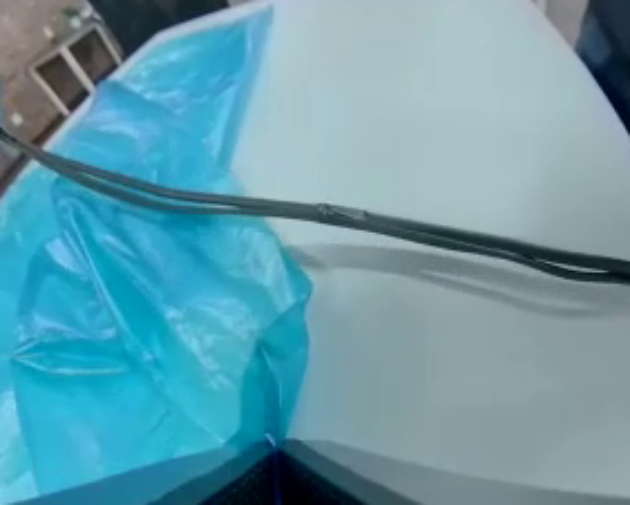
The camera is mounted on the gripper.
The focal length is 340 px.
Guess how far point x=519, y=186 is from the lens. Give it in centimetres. That's 14.9 cm.
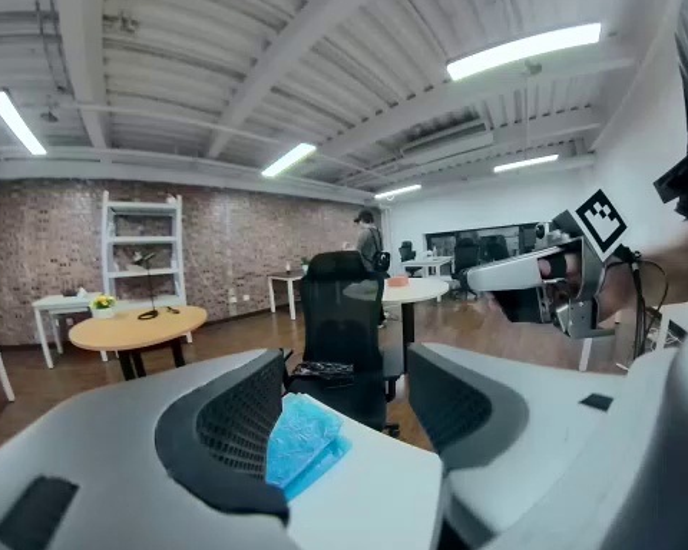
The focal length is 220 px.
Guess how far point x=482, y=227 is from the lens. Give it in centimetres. That's 464.4 cm.
